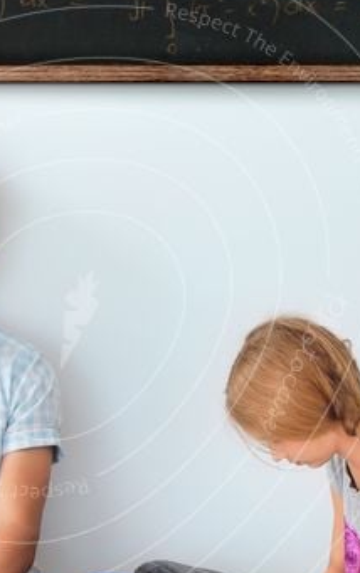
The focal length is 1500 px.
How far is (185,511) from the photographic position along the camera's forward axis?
2.58 metres

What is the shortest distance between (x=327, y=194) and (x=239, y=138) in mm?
177

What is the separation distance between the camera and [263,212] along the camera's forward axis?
2543 millimetres

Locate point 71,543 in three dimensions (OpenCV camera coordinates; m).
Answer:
(-0.19, 0.44, 2.55)

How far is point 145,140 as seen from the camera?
98.7 inches

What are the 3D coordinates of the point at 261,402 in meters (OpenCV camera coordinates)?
(0.11, 0.16, 2.09)

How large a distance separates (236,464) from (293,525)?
148 mm

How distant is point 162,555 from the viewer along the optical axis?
258 centimetres

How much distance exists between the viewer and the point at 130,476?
2567 millimetres

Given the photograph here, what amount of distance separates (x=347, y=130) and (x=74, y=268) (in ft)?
1.67

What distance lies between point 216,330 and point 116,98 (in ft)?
1.39

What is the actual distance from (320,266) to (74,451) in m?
0.52

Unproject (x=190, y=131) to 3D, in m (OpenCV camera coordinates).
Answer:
(0.02, -0.26, 2.51)

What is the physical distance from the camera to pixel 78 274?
252 centimetres

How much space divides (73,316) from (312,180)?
18.2 inches

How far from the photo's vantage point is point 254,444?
101 inches

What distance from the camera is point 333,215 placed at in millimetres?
2559

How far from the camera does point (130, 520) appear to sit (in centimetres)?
257
